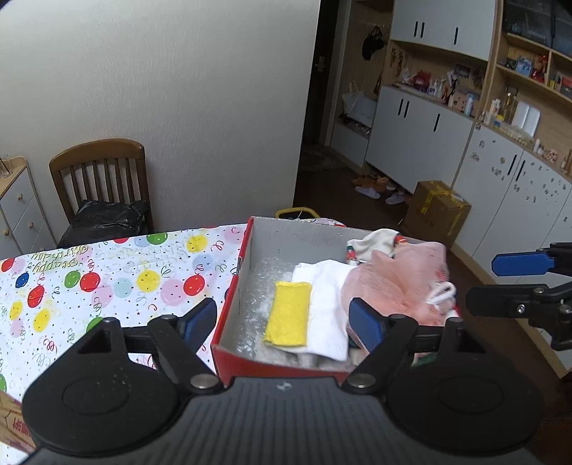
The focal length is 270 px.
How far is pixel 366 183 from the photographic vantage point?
92.57 inches

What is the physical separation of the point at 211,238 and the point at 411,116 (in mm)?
2027

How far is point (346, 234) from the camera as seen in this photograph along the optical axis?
38.0cm

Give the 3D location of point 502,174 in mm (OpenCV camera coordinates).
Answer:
(1396, -404, 1248)

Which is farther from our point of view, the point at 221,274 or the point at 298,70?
the point at 298,70

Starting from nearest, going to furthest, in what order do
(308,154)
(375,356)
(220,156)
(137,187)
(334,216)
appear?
1. (375,356)
2. (137,187)
3. (220,156)
4. (334,216)
5. (308,154)

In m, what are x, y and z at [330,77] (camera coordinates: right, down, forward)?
(0.521, -1.764, 2.538)

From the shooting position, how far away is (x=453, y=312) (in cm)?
24.0

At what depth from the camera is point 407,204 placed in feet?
7.235

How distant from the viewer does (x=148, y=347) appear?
3.28 inches

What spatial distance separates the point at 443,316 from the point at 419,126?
2043 millimetres

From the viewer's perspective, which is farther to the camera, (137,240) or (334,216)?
(334,216)

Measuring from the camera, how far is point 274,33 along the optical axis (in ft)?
2.788

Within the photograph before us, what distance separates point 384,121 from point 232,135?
164.6 centimetres

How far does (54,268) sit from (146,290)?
219 millimetres

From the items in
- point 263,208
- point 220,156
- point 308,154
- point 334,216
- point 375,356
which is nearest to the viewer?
point 375,356

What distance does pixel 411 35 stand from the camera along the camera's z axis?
1.506m

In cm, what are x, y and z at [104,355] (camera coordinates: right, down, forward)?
(-5.1, 3.4, 5.9)

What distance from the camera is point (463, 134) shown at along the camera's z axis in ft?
4.750

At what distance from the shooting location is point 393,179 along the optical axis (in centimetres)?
219.6

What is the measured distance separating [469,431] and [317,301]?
0.259 metres

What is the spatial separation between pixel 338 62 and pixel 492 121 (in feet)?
5.774

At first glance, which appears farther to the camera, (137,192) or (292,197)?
(292,197)
